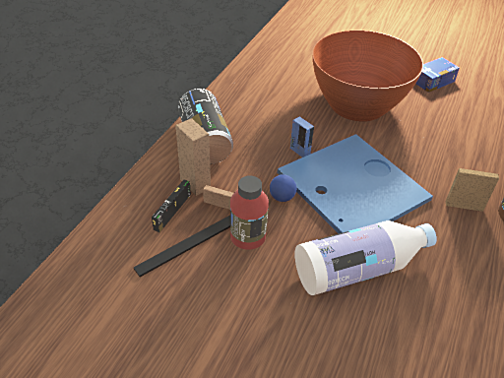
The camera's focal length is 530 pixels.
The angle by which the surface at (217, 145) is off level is 90 degrees.
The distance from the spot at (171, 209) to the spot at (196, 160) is 7.6 centimeters.
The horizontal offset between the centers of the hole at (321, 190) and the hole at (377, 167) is 10.6 centimeters.
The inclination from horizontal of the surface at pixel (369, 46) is 73 degrees.
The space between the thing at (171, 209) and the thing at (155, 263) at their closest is 3.3 centimeters.
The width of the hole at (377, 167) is 4.1 centimeters.
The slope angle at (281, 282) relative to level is 0 degrees.
